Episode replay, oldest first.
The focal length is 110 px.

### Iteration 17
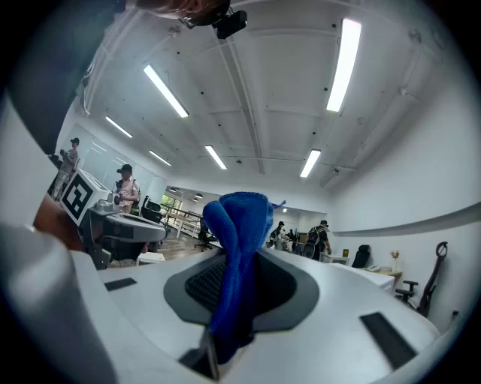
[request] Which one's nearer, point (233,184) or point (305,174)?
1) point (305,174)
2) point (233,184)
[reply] 1
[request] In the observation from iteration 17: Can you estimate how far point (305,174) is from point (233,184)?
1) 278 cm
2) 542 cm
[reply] 1
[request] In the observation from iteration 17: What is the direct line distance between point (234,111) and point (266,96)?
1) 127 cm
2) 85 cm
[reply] 2

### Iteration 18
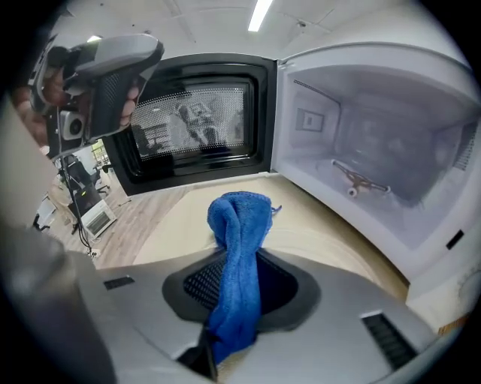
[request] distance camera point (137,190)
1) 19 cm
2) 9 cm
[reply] 1
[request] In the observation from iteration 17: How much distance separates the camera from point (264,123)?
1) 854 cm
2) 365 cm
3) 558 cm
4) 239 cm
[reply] 4
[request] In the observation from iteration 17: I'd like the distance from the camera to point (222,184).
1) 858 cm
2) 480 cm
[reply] 2
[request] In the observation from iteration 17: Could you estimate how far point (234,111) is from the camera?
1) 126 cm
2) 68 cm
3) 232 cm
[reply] 3
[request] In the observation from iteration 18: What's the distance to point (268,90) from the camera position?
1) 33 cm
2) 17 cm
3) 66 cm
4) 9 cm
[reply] 2
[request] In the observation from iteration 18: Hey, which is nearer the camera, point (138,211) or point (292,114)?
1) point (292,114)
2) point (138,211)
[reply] 1
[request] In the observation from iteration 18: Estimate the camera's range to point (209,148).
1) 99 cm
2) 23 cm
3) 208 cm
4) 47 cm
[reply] 2
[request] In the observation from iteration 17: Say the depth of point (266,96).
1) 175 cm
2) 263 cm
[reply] 1
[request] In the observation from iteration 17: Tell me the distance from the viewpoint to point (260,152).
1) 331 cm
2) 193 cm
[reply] 1
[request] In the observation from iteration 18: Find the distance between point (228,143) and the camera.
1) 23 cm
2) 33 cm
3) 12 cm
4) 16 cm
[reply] 1
